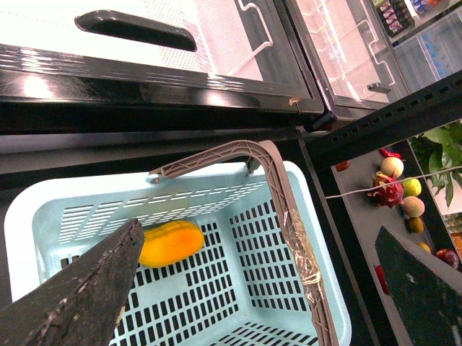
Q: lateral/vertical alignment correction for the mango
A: Left 4.0 inches; down 9.6 inches.
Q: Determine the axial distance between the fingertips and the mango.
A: About 9.9 inches.
